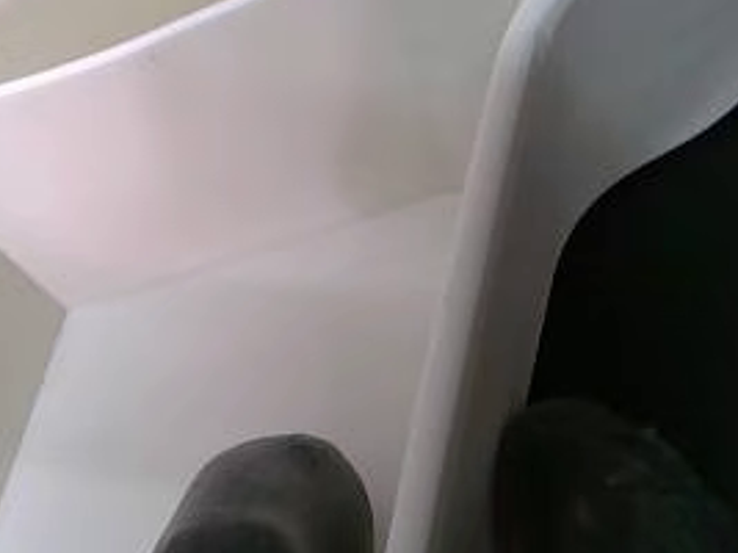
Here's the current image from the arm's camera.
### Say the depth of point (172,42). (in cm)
11.9 centimeters, roughly.

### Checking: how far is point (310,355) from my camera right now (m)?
Approximately 0.139 meters.

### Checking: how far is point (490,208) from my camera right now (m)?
Somewhere near 0.091 meters.

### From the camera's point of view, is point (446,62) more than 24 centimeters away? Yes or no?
No

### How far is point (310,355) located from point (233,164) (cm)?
I get 2.5 centimeters.

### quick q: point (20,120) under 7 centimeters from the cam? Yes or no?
No

